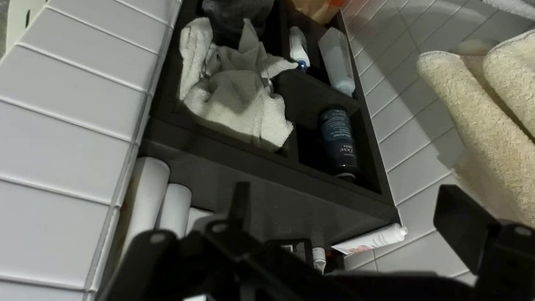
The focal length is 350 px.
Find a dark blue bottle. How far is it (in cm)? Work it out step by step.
Pixel: (337, 138)
Endpoints: (322, 148), (354, 142)
Span in the image = √((354 - 322)² + (148 - 142)²) = 33 px
Actual span ≈ 6.9 cm
Depth = focal length × actual span / span in the image = 350 × 6.9 / 33 = 73.2 cm
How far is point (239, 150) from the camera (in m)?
0.47
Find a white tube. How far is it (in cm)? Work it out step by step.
Pixel: (370, 239)
Endpoints: (340, 251), (407, 229)
Span in the image = √((407 - 340)² + (251 - 229)²) = 71 px
Actual span ≈ 12.9 cm
Depth = focal length × actual span / span in the image = 350 × 12.9 / 71 = 63.6 cm
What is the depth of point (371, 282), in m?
0.09
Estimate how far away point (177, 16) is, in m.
0.56
